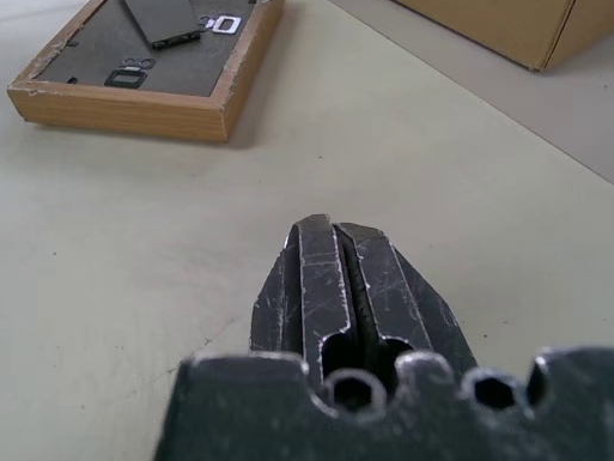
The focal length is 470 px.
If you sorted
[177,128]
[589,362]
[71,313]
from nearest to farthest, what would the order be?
[589,362] < [71,313] < [177,128]

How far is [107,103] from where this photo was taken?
0.623 ft

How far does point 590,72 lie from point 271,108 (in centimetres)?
16.3

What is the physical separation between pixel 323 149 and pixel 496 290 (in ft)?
0.28

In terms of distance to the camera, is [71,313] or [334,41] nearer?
[71,313]

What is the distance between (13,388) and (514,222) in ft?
0.55

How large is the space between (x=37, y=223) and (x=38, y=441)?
80 mm

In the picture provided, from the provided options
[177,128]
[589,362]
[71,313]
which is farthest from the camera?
[177,128]

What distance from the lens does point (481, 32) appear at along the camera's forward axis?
24.5 centimetres

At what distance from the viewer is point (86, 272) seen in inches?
6.14

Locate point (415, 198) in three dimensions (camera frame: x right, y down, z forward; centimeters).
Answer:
(4.0, -1.2, 17.6)

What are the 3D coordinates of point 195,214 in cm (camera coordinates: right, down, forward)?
(-4.1, -0.6, 17.2)

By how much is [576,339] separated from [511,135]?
0.315 ft

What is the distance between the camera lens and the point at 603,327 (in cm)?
14.3

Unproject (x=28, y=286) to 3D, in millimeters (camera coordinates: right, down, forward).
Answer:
(-92, 19, 153)

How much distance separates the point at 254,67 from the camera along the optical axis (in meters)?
0.23

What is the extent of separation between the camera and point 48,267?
157 millimetres

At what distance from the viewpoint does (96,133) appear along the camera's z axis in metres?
0.20

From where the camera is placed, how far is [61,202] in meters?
0.18

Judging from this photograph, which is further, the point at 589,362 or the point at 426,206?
the point at 426,206

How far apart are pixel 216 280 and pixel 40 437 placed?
6.4cm

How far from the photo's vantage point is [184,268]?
6.17 inches

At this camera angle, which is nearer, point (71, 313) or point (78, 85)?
point (71, 313)
